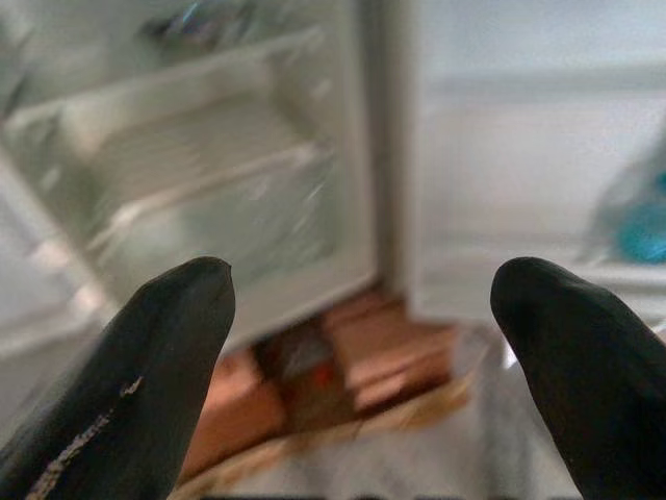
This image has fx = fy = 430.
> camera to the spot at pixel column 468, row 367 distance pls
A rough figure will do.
0.90 m
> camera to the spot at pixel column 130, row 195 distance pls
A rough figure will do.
0.59 m
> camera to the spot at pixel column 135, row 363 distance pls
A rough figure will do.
0.06 m
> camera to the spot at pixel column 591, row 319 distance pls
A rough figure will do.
0.07 m
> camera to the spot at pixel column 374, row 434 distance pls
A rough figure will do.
0.82 m
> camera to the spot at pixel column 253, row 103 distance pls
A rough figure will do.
0.75 m
